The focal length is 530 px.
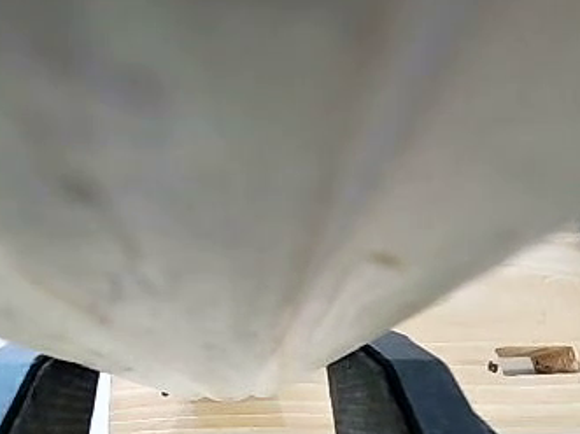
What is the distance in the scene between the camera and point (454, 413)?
0.232ft

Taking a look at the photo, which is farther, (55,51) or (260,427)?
(260,427)

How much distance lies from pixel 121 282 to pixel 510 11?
42mm

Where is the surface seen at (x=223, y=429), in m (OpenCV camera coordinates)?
(-0.025, 0.079, 0.189)

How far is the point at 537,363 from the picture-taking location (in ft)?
0.811

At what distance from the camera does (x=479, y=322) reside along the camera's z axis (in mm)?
246

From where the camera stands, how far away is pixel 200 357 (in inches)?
2.72

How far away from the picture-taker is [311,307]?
0.062 meters

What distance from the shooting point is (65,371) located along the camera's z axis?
7.8cm

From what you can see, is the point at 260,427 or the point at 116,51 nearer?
the point at 116,51

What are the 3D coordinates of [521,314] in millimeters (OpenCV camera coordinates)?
(105, 46, 255)

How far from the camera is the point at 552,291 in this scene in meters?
0.270

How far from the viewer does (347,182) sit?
0.052 m

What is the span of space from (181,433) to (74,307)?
5.77 inches

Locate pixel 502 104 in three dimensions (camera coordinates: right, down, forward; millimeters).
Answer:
(17, -9, 47)

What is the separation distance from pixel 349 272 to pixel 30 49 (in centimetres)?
3.7

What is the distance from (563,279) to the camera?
27.6 cm

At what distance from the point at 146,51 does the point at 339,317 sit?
37 mm

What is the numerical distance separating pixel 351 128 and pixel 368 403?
4.8 centimetres
